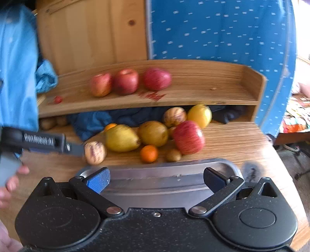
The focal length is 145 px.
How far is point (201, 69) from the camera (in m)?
0.358
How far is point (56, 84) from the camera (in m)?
0.359
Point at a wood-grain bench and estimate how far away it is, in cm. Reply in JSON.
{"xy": [232, 139], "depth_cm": 30.2}
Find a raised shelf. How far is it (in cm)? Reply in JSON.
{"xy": [193, 96], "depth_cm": 32.4}
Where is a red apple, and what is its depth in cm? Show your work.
Position in the image: (188, 136)
Edges: (181, 122), (195, 153)
Size in pixels = sqrt((195 - 181)^2 + (153 - 122)^2) = 34 px
True size ≈ 6.0 cm
Depth = focal length * true size / size in pixels = 145 * 6.0 / 34 = 25.6 cm
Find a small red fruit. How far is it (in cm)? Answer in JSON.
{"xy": [57, 99], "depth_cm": 34.2}
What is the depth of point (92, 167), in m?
0.245
